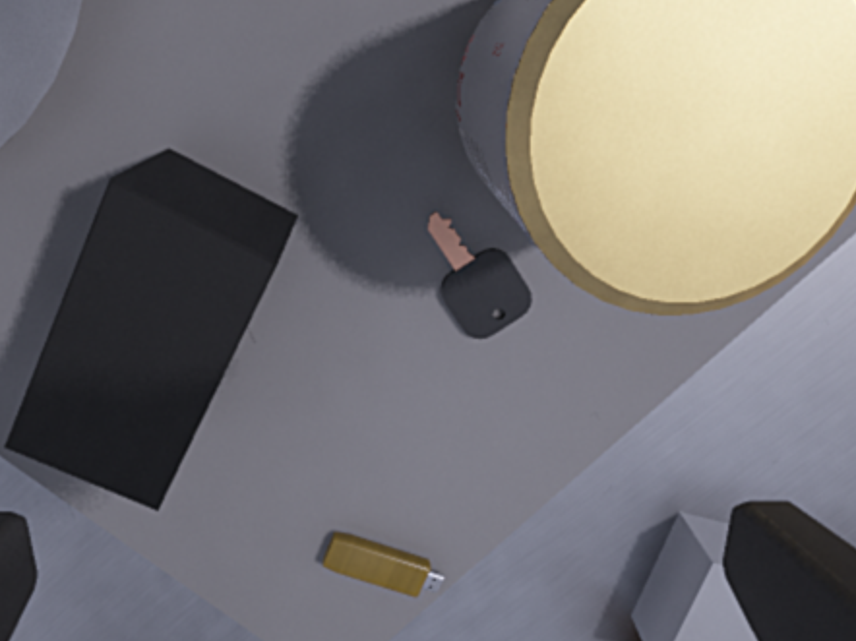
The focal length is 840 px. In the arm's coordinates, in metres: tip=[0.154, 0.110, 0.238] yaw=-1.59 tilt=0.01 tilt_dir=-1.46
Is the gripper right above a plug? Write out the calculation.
Plug: pixel (380, 564)
Going straight down, the gripper lands at: (376, 219)
Offset right in the image ≈ 0.000 m
Offset up in the image ≈ -0.126 m
Image right, in the arm's axes = (cos(yaw), sin(yaw)) = (cos(-1.59), sin(-1.59)) = (-0.019, -1.000)
Image up, in the arm's axes = (-sin(yaw), cos(yaw)) = (1.000, -0.019)
Move = offset right * image right + offset up * image up = 0.000 * (-0.019, -1.000) + (-0.126) * (1.000, -0.019) = (-0.126, 0.002) m
Goal = tip + move = (0.154, 0.110) + (-0.126, 0.002) = (0.028, 0.112) m
Distance to move = sqrt((-0.126)^2 + 0.002^2) = 0.126 m
Lined up (within 0.02 m)? 0.126 >= 0.02, so no
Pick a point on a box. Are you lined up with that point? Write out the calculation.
Box: pixel (150, 326)
Going straight down, the gripper lands at: (376, 219)
Offset right in the image ≈ -0.058 m
Offset up in the image ≈ -0.014 m
Image right, in the arm's axes = (cos(yaw), sin(yaw)) = (cos(-1.59), sin(-1.59)) = (-0.019, -1.000)
Image up, in the arm's axes = (-sin(yaw), cos(yaw)) = (1.000, -0.019)
Move = offset right * image right + offset up * image up = -0.058 * (-0.019, -1.000) + (-0.014) * (1.000, -0.019) = (-0.013, 0.058) m
Goal = tip + move = (0.154, 0.110) + (-0.013, 0.058) = (0.141, 0.168) m
Distance to move = sqrt((-0.013)^2 + 0.058^2) = 0.059 m
Lined up (within 0.02 m)? 0.059 >= 0.02, so no
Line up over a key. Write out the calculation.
Key: pixel (479, 283)
Going straight down, the gripper lands at: (376, 219)
Offset right in the image ≈ 0.033 m
Offset up in the image ≈ -0.020 m
Image right, in the arm's axes = (cos(yaw), sin(yaw)) = (cos(-1.59), sin(-1.59)) = (-0.019, -1.000)
Image up, in the arm's axes = (-sin(yaw), cos(yaw)) = (1.000, -0.019)
Move = offset right * image right + offset up * image up = 0.033 * (-0.019, -1.000) + (-0.020) * (1.000, -0.019) = (-0.021, -0.033) m
Goal = tip + move = (0.154, 0.110) + (-0.021, -0.033) = (0.133, 0.077) m
Distance to move = sqrt((-0.021)^2 + (-0.033)^2) = 0.039 m
Lined up before the move (within 0.02 m)? 0.039 >= 0.02, so no
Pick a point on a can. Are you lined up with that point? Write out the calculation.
Can: pixel (678, 115)
Going straight down, the gripper lands at: (376, 219)
Offset right in the image ≈ 0.056 m
Offset up in the image ≈ 0.040 m
Image right, in the arm's axes = (cos(yaw), sin(yaw)) = (cos(-1.59), sin(-1.59)) = (-0.019, -1.000)
Image up, in the arm's axes = (-sin(yaw), cos(yaw)) = (1.000, -0.019)
Move = offset right * image right + offset up * image up = 0.056 * (-0.019, -1.000) + 0.040 * (1.000, -0.019) = (0.039, -0.057) m
Goal = tip + move = (0.154, 0.110) + (0.039, -0.057) = (0.193, 0.053) m
Distance to move = sqrt(0.039^2 + (-0.057)^2) = 0.069 m
Lined up (within 0.02 m)? 0.069 >= 0.02, so no
